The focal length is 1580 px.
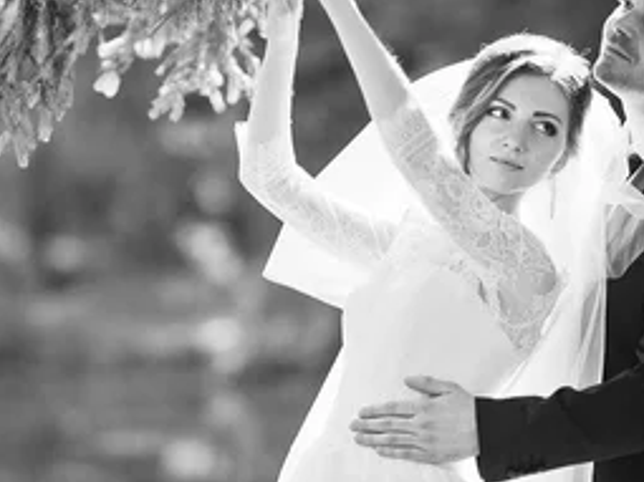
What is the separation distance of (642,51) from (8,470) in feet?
40.0

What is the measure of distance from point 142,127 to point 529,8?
45.6 ft

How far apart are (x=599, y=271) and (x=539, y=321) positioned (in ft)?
0.67

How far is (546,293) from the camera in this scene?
397 cm

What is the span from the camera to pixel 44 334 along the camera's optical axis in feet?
83.0

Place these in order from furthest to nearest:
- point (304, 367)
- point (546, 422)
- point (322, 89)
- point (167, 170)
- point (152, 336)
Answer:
point (167, 170)
point (152, 336)
point (304, 367)
point (322, 89)
point (546, 422)

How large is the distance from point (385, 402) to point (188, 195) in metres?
32.5

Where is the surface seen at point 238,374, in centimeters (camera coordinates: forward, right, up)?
(2308, -122, -195)

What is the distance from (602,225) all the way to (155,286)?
97.6ft

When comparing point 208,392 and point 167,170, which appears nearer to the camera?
point 208,392

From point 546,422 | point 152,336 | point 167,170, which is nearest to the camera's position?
point 546,422

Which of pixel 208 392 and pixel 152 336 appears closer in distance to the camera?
pixel 208 392

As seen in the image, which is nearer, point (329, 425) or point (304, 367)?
point (329, 425)

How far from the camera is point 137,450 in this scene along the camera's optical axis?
1670 cm

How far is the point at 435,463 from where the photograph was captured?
3837 mm

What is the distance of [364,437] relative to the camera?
389 cm

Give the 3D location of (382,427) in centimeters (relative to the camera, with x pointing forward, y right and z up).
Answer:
(385, 14, -45)

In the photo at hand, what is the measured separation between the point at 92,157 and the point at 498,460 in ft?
90.2

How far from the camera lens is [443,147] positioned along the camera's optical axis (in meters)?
3.90

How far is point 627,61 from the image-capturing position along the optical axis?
3945 millimetres

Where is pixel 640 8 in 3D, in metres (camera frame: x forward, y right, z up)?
(3.91, 0.77, 0.56)

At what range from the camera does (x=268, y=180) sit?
427cm

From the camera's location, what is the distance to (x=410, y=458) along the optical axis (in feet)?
12.5
